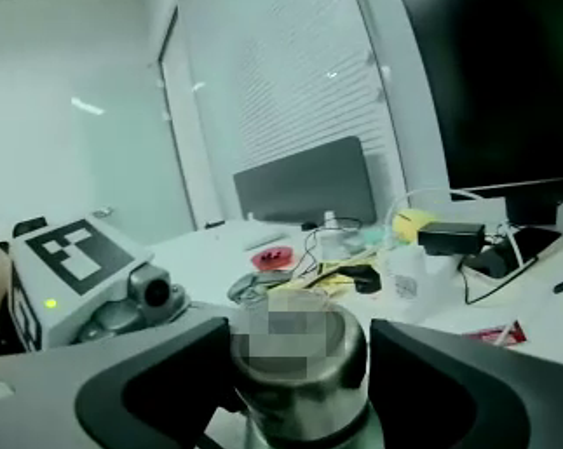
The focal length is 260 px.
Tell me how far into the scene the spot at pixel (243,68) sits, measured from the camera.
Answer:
0.998 m.
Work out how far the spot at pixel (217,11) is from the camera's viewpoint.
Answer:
1.047 m.
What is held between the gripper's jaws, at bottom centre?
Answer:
A shiny metal cylinder
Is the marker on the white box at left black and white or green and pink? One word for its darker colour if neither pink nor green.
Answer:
Black
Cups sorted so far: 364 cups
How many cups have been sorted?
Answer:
So far, 364 cups have been sorted.
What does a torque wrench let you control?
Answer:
How tightly a bolt is turned
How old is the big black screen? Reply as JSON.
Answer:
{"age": null, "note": "can't tell from the photo"}
